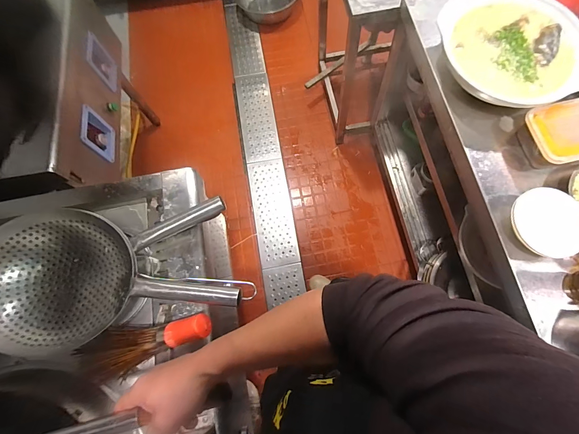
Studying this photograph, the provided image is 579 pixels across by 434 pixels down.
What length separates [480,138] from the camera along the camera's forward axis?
743 millimetres

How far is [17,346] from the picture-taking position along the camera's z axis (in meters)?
0.602

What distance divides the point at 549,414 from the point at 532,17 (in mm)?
1023

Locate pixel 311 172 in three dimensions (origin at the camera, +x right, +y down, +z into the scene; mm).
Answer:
(123, -240, 1663)

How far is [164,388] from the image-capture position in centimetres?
35.2

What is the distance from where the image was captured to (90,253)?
703mm

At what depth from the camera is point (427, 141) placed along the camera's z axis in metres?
1.123

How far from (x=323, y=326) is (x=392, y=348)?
101mm

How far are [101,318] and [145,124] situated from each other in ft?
4.695

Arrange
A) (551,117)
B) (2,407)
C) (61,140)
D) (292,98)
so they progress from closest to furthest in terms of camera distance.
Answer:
(2,407) → (551,117) → (61,140) → (292,98)

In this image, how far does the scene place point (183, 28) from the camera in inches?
84.69

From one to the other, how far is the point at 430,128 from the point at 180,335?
3.446ft

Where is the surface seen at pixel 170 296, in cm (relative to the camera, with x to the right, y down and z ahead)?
(-22.6, 15.3, 60.2)

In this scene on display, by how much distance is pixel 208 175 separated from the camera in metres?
1.690

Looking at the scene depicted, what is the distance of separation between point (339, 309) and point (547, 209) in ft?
1.952

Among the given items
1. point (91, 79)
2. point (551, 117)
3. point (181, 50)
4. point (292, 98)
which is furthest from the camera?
point (181, 50)

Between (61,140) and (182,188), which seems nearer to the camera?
(182,188)

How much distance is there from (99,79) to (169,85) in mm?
937

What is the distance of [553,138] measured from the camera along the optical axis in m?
0.652

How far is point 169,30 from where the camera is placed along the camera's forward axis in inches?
84.78

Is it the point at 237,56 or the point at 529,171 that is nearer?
the point at 529,171

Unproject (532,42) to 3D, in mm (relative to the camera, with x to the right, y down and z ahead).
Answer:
(620, -444, 742)

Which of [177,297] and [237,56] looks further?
[237,56]
